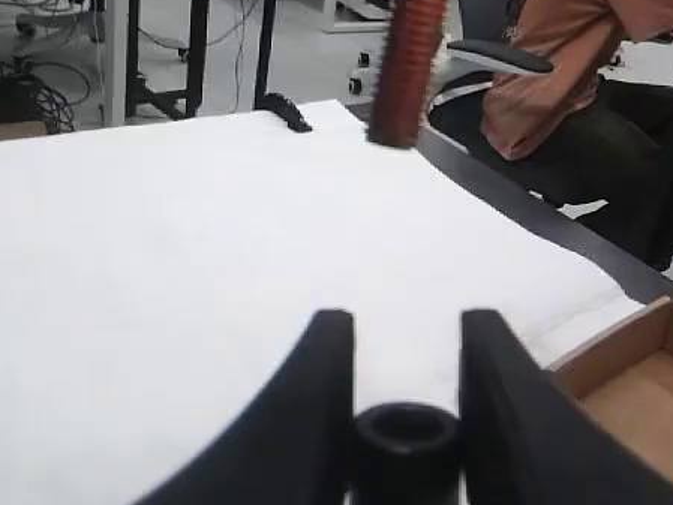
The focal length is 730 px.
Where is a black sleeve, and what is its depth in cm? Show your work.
Location: (406, 462)
Edge pixels: (352, 478), (459, 478)
Apparent size = 459 − 352 = 107 px
Real size ≈ 1.5 cm
Distance from the camera = focal length × real size / apparent size = 730 × 1.5 / 107 = 10.2 cm
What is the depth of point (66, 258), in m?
0.50
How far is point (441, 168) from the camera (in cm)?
75.1
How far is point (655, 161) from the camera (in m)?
1.49
